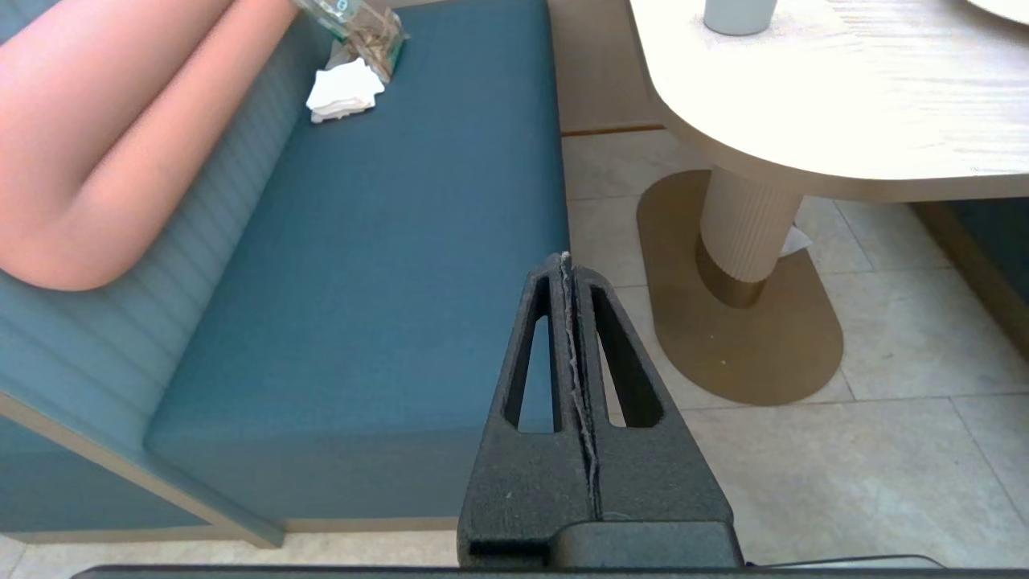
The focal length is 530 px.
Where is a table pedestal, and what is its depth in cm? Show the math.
Position in the image: (744, 316)
Edge pixels: (651, 301), (816, 274)
Span in pixels = √((816 − 651)² + (301 − 274)²) = 167 px
Physical span ≈ 38.4 cm
Depth = focal length × physical span ÷ span in pixels = 530 × 38.4 ÷ 167 = 121.9 cm
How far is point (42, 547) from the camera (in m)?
0.974
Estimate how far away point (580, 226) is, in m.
1.372
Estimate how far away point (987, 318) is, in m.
1.112
